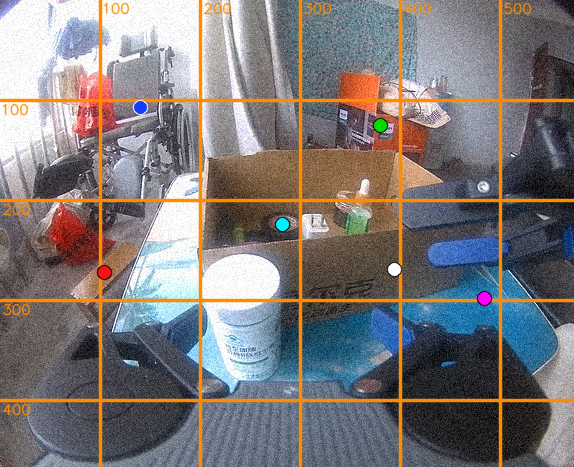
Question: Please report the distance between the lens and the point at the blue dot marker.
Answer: 1316mm

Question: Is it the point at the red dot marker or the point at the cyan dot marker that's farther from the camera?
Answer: the point at the red dot marker

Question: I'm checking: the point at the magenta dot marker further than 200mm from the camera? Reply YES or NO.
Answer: YES

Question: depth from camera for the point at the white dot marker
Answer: 257mm

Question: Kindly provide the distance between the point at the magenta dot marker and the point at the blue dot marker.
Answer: 1817mm

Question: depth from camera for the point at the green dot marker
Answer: 1307mm

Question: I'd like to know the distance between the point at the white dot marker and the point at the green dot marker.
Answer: 1306mm

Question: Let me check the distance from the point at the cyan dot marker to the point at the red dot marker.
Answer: 689mm

